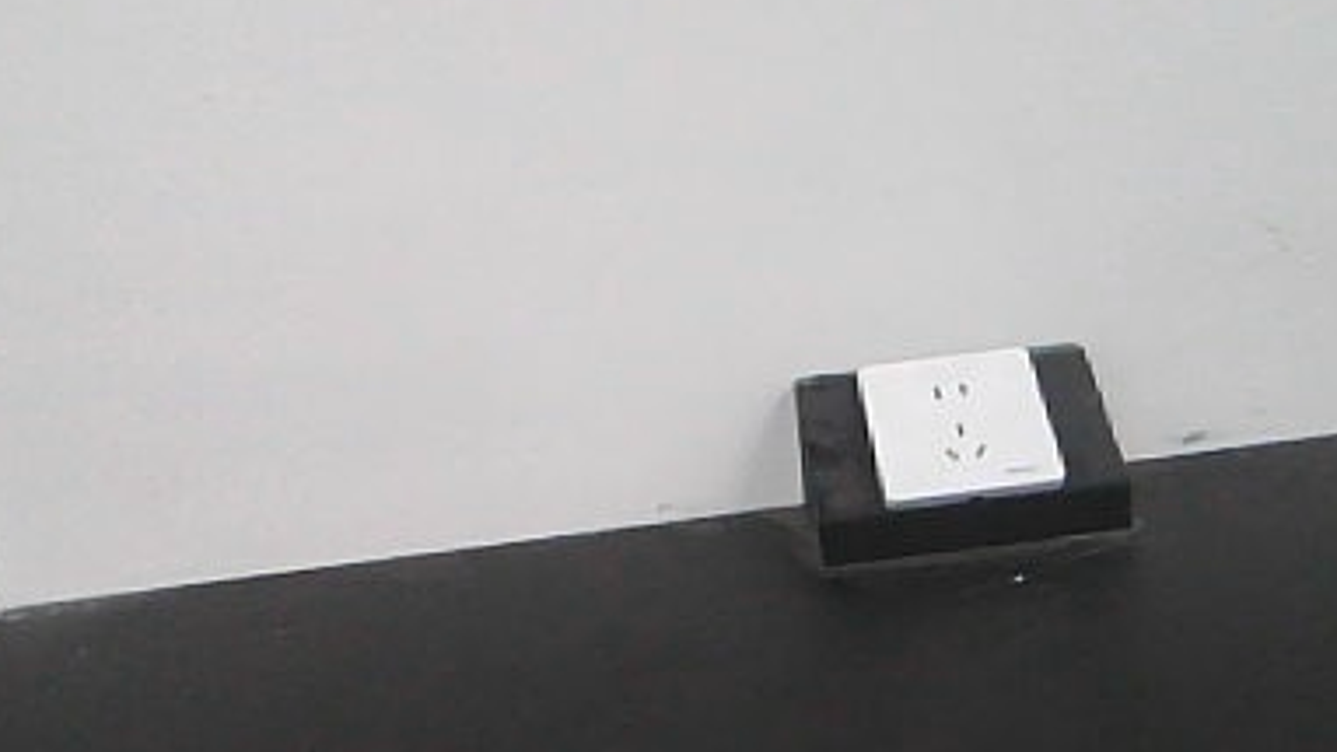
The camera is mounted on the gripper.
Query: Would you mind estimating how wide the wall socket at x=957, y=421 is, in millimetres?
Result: About 84 millimetres
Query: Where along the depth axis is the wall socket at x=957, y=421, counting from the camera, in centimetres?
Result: About 83 centimetres
